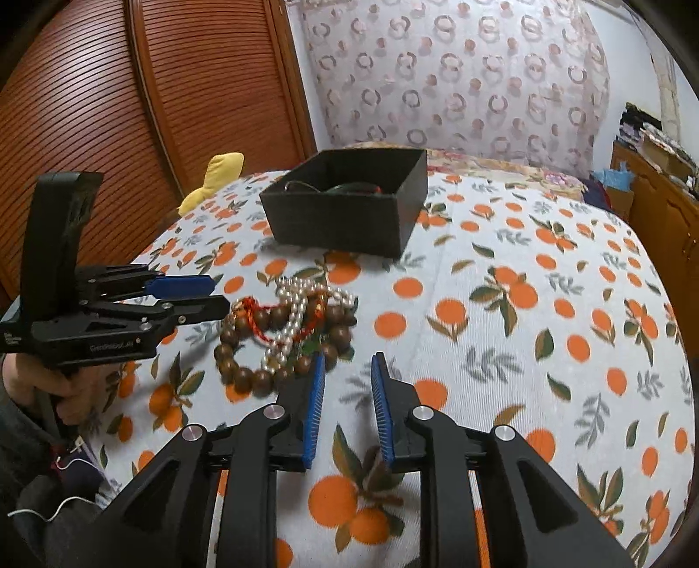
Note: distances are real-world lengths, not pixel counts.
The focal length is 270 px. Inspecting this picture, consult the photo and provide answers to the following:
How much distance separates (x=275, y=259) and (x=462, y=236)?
6.82 inches

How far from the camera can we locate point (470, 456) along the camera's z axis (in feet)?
0.212

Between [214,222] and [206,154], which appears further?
[206,154]

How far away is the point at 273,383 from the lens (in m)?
0.149

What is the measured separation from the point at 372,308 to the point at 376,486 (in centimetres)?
11.4

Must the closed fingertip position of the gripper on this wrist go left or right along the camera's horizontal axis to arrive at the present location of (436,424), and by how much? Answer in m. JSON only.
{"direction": "right", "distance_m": 0.026}

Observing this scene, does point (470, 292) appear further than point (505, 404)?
Yes

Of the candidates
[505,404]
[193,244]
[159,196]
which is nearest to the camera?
[505,404]

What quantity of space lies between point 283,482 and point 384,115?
2263 millimetres

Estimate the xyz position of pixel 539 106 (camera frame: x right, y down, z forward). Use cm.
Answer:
(132.9, -131.0, 115.3)

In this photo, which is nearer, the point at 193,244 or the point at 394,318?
the point at 394,318

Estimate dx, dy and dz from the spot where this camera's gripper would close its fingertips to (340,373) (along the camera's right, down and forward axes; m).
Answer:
(-0.006, 0.010, 0.023)

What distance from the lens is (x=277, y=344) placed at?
0.163 metres

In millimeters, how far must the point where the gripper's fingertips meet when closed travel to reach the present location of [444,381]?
54

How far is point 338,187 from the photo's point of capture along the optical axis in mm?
314

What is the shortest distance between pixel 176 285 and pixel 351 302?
5.52 inches

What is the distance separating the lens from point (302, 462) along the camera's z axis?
6.4cm

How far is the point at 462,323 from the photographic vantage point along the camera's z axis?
6.37 inches

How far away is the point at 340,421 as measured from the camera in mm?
131

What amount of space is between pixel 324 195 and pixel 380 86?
208.1cm

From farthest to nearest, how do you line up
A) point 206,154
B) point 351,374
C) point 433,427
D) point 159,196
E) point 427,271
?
1. point 206,154
2. point 159,196
3. point 427,271
4. point 351,374
5. point 433,427

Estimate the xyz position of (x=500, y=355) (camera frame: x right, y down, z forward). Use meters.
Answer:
(0.091, 0.036, 0.140)

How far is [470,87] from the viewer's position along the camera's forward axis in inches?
52.13

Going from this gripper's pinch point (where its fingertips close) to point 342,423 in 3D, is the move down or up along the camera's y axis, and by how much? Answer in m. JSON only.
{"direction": "down", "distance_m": 0.031}

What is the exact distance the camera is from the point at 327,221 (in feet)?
0.708

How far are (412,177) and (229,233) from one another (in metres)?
0.225

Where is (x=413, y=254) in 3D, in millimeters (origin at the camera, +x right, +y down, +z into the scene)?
(54, -33, 216)
